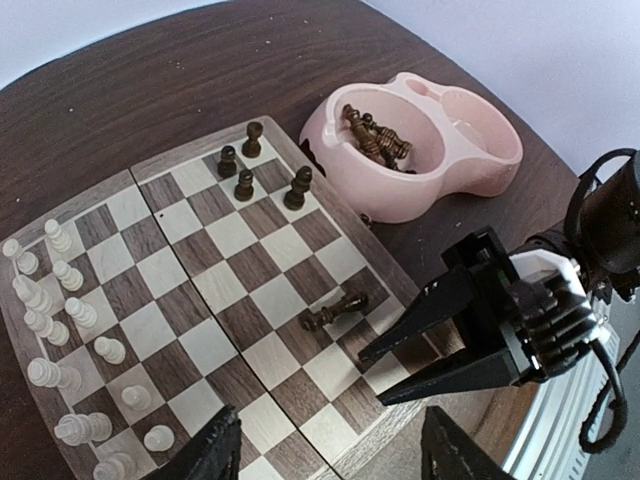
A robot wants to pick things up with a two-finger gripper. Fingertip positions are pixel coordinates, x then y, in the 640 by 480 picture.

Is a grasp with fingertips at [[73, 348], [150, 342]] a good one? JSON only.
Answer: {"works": false, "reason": "blocked"}

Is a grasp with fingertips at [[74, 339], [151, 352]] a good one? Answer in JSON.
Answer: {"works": false, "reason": "blocked"}

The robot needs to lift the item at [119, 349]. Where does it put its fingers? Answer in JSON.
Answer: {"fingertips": [[108, 382], [113, 320]]}

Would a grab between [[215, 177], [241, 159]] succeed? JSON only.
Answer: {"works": true}

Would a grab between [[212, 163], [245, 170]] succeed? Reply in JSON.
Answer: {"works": true}

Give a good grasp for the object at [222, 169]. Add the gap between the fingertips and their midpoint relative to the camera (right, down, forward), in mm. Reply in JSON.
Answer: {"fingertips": [[209, 173], [246, 160]], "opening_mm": 33, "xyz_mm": [-82, -67, 260]}

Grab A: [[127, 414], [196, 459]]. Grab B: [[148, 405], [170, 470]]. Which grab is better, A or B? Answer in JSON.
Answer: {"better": "B", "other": "blocked"}

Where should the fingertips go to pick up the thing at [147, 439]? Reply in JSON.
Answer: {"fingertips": [[150, 409], [167, 466]]}

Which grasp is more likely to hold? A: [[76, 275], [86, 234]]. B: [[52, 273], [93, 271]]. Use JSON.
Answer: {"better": "B", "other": "finger_hits_object"}

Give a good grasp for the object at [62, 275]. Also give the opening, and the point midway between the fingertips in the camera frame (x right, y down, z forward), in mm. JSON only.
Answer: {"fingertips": [[67, 300], [76, 257]], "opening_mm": 32, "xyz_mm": [-177, 20, 184]}

